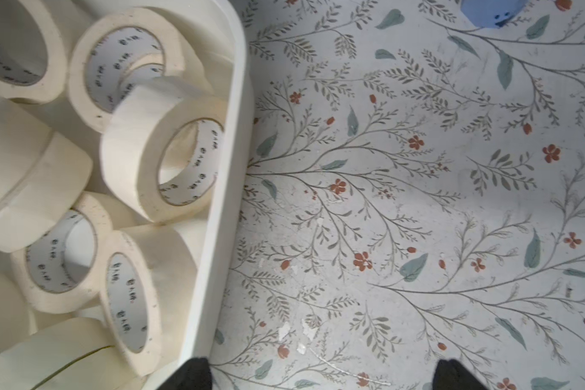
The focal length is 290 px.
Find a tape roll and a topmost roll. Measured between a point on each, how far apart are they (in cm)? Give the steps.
Tape roll: pixel (131, 48), depth ≈ 29.4 cm
Topmost roll: pixel (15, 62), depth ≈ 28.6 cm
Gap across the image ≈ 11.3 cm
Depth gap = 29.4 - 28.6 = 0.8 cm
Distance = sqrt(gap across the image^2 + depth gap^2) = sqrt(11.3^2 + 0.8^2) = 11.3 cm
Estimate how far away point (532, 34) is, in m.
0.297
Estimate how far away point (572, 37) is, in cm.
29.2
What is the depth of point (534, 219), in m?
0.275
